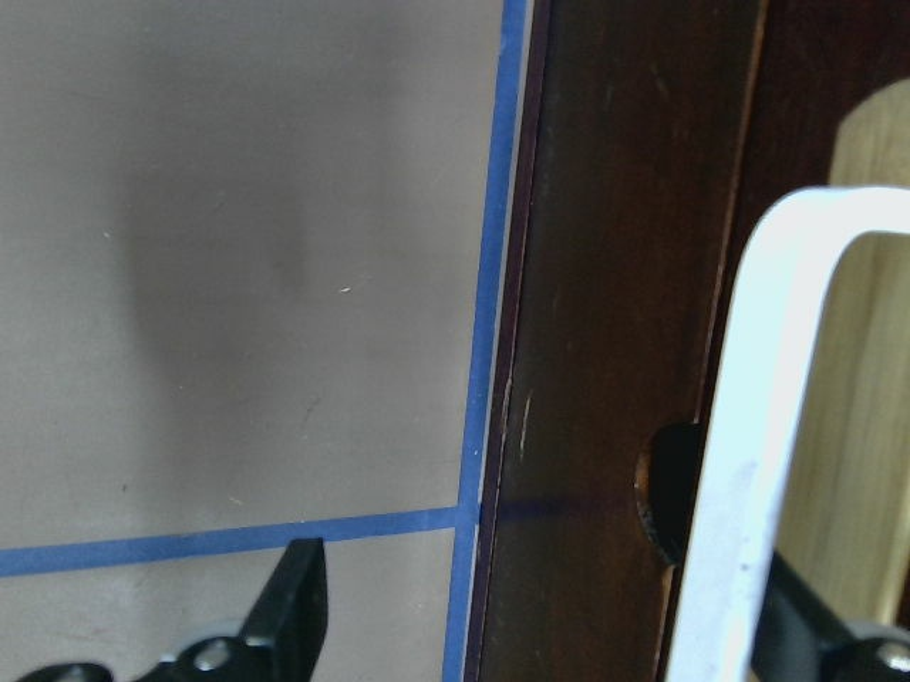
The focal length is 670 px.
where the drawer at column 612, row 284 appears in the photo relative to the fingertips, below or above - above
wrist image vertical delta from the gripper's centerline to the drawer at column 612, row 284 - 43 mm up
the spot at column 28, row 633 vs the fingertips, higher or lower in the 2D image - lower
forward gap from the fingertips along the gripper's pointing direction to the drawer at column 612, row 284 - 69 mm
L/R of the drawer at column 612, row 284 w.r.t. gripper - right
